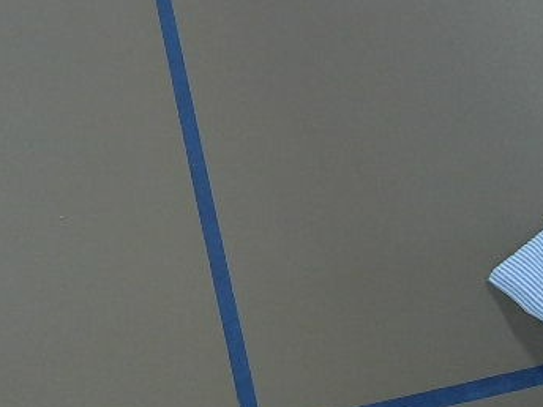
camera range to pixel 188,188 - 43.7 cm
camera range to pixel 89,79 - 46.4 cm
camera range to pixel 224,122 - 45.0 cm
camera range to pixel 215,3 - 47.7 cm
